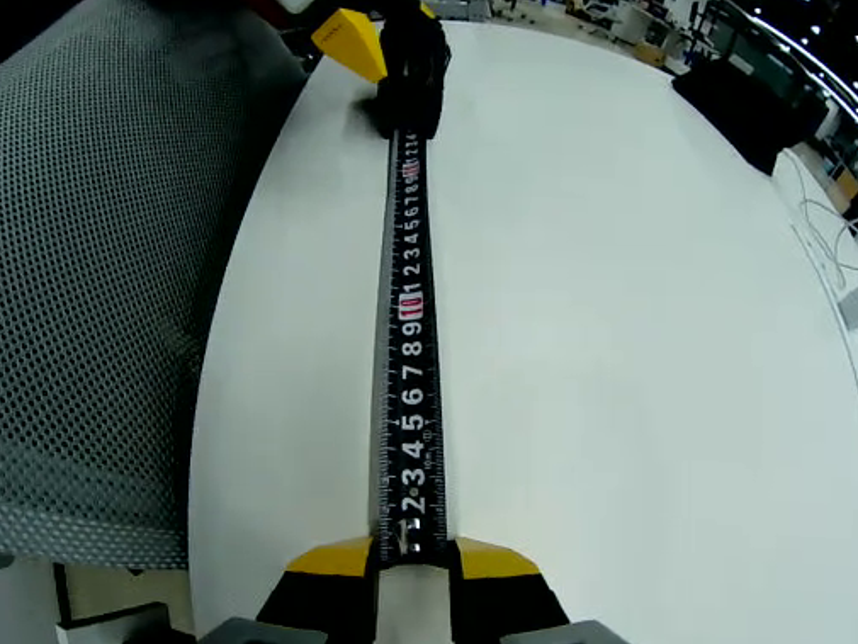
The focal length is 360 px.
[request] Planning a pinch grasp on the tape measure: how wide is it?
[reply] Approx. 2.5 cm.
